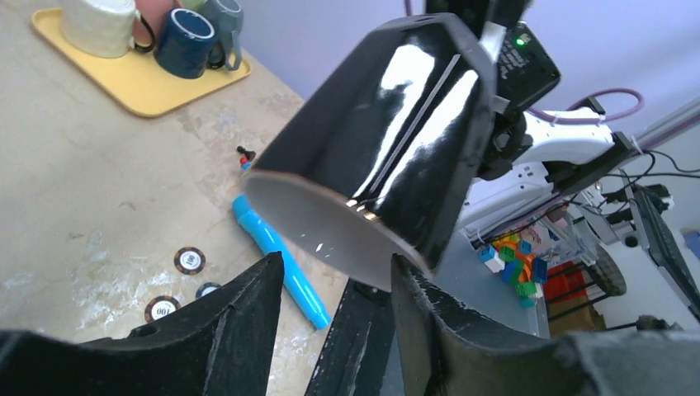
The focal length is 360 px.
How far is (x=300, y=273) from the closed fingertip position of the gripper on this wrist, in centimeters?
40.0

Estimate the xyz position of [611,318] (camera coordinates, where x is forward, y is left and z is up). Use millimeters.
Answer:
(2522, -1839, -848)

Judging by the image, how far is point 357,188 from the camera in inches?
4.10

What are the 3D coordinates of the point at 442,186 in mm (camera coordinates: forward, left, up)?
(120, -30, 5)

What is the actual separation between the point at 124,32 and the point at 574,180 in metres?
0.73

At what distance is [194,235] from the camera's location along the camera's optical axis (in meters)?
0.50

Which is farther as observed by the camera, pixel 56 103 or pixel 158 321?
pixel 56 103

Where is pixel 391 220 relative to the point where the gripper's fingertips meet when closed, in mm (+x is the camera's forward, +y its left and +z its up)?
(-41, -19, 18)

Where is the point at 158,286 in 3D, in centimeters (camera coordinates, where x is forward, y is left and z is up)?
(43.4, 24.4, -10.6)

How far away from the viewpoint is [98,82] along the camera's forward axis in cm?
52.6

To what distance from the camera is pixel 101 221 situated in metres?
0.43

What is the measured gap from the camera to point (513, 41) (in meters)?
0.27

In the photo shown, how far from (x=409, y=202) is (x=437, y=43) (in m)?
0.07

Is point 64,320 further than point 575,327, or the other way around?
point 575,327

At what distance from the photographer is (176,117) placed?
0.59m

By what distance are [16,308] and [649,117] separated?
100.2 cm

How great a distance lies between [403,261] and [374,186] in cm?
3.2

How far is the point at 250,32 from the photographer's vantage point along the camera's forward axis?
2.647ft

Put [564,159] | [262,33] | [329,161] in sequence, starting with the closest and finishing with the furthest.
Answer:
[329,161] < [564,159] < [262,33]

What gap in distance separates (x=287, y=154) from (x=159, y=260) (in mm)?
421

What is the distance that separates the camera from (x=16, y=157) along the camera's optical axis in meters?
0.42

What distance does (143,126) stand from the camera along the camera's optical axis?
0.54m

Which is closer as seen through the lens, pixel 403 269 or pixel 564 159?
pixel 403 269

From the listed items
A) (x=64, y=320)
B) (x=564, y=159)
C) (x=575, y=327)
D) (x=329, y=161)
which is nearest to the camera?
(x=329, y=161)

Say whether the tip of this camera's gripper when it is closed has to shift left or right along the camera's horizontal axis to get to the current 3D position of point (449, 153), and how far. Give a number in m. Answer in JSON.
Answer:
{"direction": "right", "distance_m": 0.041}

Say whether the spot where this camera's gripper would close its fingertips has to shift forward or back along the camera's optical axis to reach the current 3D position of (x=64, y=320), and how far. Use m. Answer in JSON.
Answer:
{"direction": "forward", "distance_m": 0.216}

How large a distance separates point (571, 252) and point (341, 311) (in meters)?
0.80
